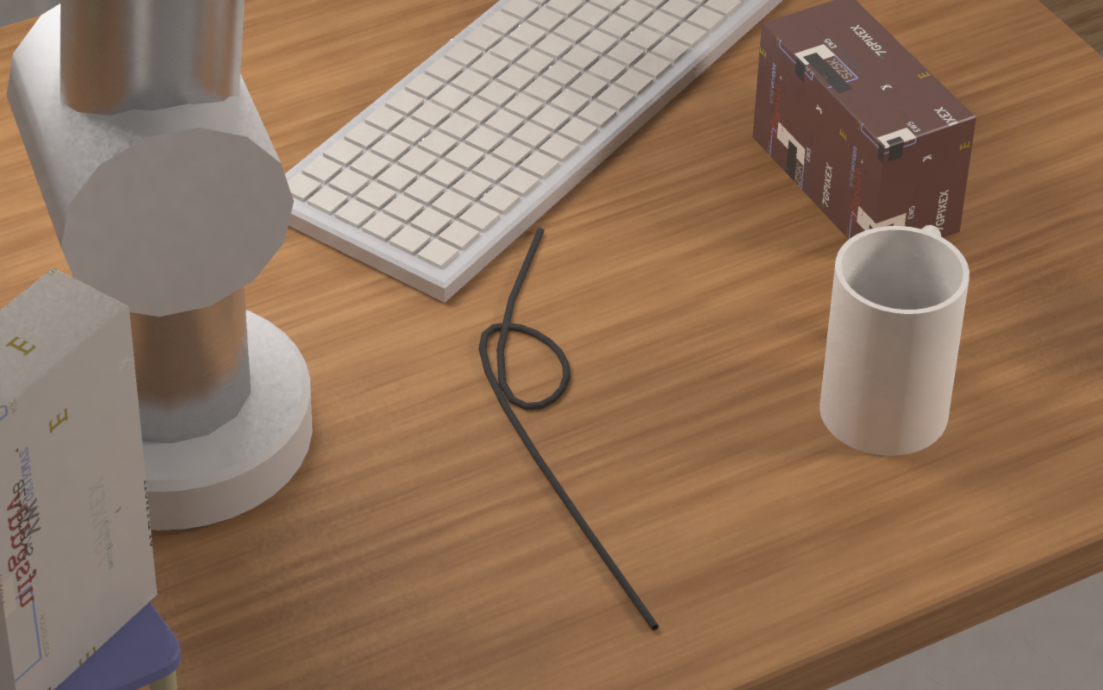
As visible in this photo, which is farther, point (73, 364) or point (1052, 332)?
point (1052, 332)

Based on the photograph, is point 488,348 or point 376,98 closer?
point 488,348

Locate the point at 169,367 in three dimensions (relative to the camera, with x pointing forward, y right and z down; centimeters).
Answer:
(148.2, -18.6, 1.1)

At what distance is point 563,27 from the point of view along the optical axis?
1.81 metres

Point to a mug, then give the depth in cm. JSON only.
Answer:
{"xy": [891, 348], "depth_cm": 152.0}

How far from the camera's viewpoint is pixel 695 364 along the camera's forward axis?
1618 mm

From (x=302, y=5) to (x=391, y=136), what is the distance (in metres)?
0.16

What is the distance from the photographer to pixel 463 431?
5.173 feet

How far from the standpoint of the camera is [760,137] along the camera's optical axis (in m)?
1.75

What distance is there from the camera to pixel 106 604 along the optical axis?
1.32 m

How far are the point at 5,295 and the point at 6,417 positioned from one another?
46.4cm

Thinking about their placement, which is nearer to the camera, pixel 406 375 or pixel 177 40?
pixel 177 40

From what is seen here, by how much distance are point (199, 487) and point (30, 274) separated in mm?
223

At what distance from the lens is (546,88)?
1.76 m

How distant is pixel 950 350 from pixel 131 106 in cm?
43.7

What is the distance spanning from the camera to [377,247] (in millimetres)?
1661

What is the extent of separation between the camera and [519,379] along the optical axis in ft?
5.27

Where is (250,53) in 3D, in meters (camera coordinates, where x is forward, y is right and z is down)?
(1.811, -0.179, -0.173)
